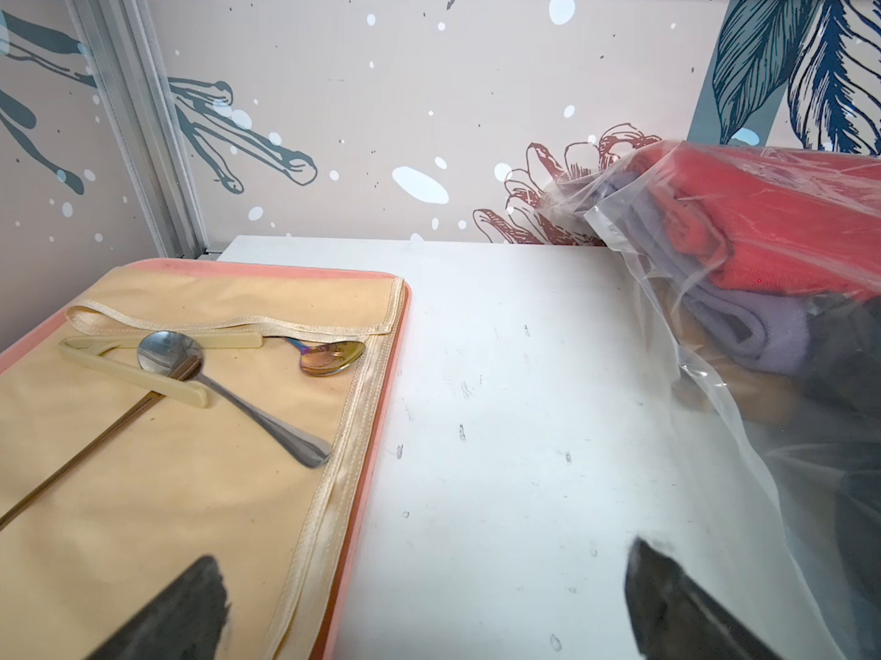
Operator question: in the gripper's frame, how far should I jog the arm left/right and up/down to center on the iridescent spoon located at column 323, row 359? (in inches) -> Move the gripper 2.9 inches to the left and 2.5 inches down.
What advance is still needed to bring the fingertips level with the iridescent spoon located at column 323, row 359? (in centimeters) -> That'd be 19.4 centimeters.
